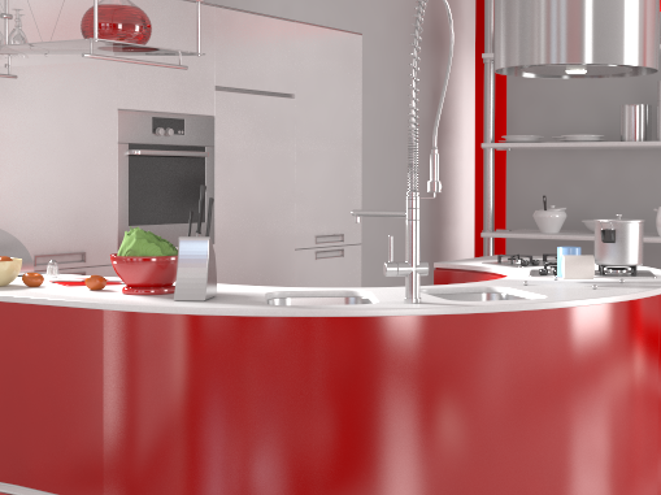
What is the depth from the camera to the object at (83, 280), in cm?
380.2
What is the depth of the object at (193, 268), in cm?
332.0
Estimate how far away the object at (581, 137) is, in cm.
641.5
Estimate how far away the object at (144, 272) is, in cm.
349.1
